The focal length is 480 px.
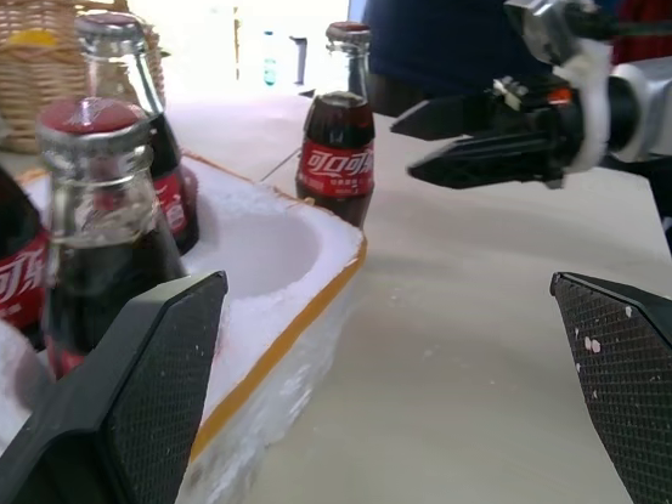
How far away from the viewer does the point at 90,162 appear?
0.435ft

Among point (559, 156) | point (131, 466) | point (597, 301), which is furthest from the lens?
point (559, 156)

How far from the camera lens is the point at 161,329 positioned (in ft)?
0.234

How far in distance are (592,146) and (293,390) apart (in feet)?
0.721

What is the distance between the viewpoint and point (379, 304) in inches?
13.72

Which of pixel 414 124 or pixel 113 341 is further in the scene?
pixel 414 124

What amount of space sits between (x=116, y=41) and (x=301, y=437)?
21.2 centimetres

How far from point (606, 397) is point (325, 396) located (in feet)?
0.696

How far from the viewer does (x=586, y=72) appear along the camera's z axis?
27.1 centimetres

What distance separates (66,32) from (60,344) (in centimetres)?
54.4

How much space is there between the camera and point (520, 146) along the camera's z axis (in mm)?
276

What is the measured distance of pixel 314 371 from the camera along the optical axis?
24.3 cm

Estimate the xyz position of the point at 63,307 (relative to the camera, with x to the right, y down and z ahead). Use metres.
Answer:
(-0.083, 0.017, 0.148)

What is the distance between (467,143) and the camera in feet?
0.929

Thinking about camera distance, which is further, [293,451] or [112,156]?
[293,451]

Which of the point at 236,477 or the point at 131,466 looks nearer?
the point at 131,466

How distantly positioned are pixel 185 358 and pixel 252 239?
0.177m

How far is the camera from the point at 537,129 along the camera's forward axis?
0.280 metres

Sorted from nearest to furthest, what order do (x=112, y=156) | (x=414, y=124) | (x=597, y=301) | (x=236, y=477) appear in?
(x=597, y=301), (x=112, y=156), (x=236, y=477), (x=414, y=124)

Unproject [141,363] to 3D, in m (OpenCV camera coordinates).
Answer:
(-0.026, 0.015, 0.065)

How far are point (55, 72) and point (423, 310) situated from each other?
38.4cm

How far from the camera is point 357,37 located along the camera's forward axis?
280 mm

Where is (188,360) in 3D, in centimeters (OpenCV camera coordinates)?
(-2.5, 1.8, 8.2)
